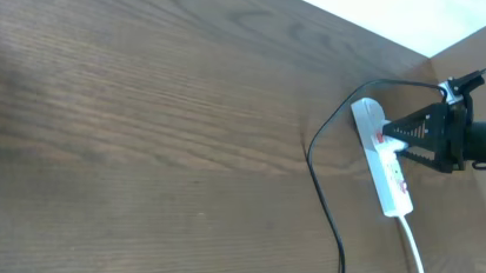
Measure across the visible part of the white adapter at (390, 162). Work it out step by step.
Actual size ≈ 20.2 cm
Opposite edges: (371, 99), (405, 213)
Apparent size = sqrt((405 - 371)^2 + (213 - 99)^2) = 119 px
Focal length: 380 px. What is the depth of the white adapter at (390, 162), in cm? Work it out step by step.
Depth = focal length * actual size / apparent size = 380 * 20.2 / 119 = 64.5 cm
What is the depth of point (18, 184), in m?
0.325
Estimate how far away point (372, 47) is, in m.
0.819
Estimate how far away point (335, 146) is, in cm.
61.4
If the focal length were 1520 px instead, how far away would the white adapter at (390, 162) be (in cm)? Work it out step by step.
Depth = focal length * actual size / apparent size = 1520 * 20.2 / 119 = 258.0 cm
